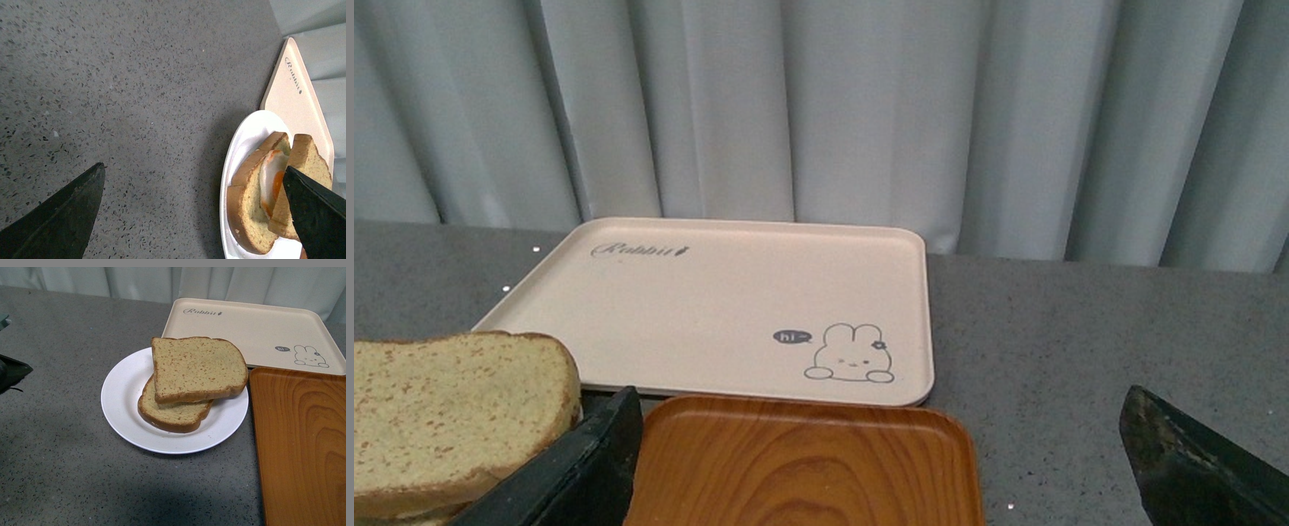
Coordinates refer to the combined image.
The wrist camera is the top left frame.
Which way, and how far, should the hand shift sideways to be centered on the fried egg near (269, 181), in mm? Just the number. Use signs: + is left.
-107

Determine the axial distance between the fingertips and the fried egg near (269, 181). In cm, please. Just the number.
11.6

